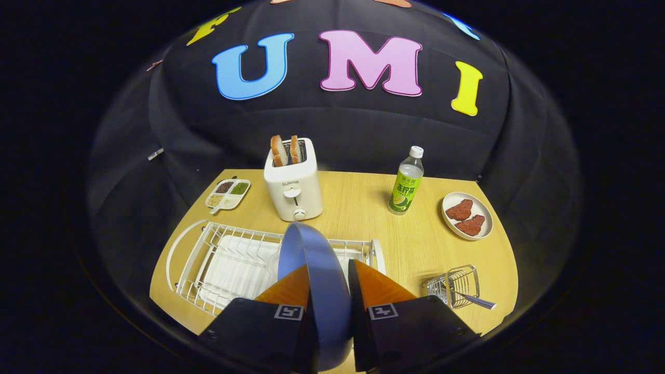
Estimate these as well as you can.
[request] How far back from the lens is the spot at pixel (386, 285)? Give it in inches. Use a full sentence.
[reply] The spot at pixel (386, 285) is at a depth of 3.7in.
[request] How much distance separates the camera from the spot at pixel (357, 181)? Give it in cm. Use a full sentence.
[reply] From the viewpoint of this photo, the spot at pixel (357, 181) is 55.8cm away.
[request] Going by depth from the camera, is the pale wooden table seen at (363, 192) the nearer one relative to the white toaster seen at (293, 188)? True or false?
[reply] False
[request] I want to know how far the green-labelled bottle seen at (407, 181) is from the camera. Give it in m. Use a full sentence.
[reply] Seen from the camera, the green-labelled bottle seen at (407, 181) lies at a depth of 0.363m.
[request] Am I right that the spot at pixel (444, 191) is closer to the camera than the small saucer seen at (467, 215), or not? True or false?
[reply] False
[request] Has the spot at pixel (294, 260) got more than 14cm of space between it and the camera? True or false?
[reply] True
